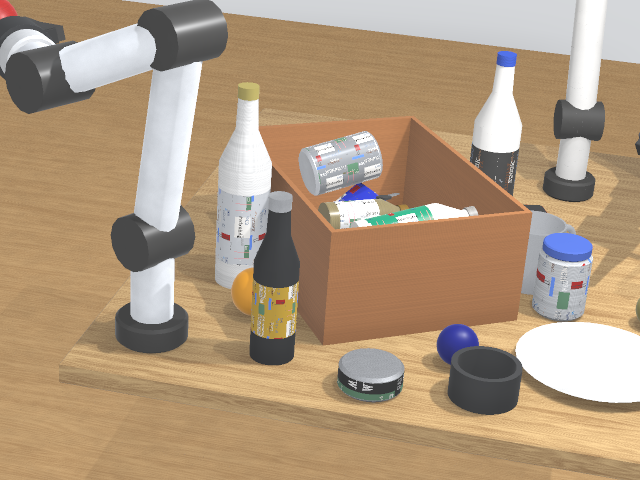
Q1. In this picture, how far from the camera is the ball at <455, 340>?
Options: 176 cm | 374 cm | 792 cm | 1678 cm
A1. 176 cm

Q2. In this picture, how far from the camera is the bottle at <242, 191>?
Options: 374 cm | 189 cm
A2. 189 cm

Q3. In this picture, how far from the camera is the spot at pixel <445, 322>?
Options: 188 cm | 93 cm
A3. 188 cm

Q4. In this picture, how far from the camera is the spot at pixel <293, 221>?
Options: 117 cm | 189 cm | 304 cm
A4. 189 cm

Q5. In this picture, how far from the camera is the can at <370, 375>?
Options: 169 cm | 47 cm | 25 cm | 89 cm
A5. 169 cm

